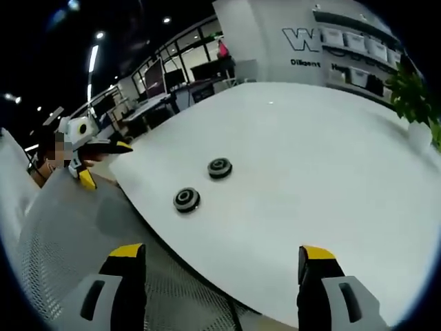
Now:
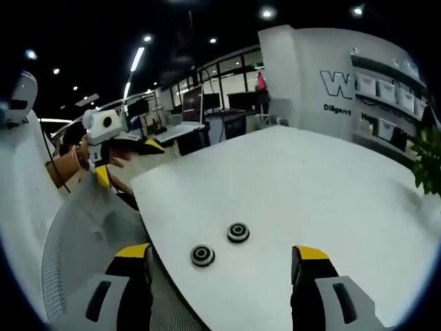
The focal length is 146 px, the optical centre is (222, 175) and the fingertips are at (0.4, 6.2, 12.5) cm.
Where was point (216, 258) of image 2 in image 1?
[201, 199]
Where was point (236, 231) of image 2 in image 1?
[216, 165]
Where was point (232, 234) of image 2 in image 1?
[213, 169]
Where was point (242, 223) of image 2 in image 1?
[221, 157]
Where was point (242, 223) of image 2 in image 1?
[222, 158]
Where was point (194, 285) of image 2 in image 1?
[183, 236]
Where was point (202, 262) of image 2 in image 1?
[186, 205]
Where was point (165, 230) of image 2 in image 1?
[145, 192]
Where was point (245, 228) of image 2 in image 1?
[226, 162]
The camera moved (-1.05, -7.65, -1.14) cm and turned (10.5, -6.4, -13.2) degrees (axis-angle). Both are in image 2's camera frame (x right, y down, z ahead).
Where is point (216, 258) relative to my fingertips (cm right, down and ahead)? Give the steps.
Match in image 1: (201, 199)
Lens distortion: too large to triangulate
Depth ≈ 23.7 cm
Right of the camera ≈ -1.1 cm
Down from the camera ≈ 15.4 cm
Offset = (right, down, depth) − fingertips = (-1.1, 15.4, 23.7) − (0.4, 6.2, 12.5) = (-1.5, 9.2, 11.2) cm
Between the fingers? no
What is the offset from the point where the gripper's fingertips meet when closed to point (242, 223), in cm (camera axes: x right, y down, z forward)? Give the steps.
Match in image 1: (222, 158)
Lens distortion: too large to triangulate
Depth ≈ 28.3 cm
Right of the camera ≈ 4.2 cm
Down from the camera ≈ 9.9 cm
Offset = (right, down, depth) − fingertips = (4.2, 9.9, 28.3) − (0.4, 6.2, 12.5) = (3.8, 3.7, 15.8) cm
Between the fingers? no
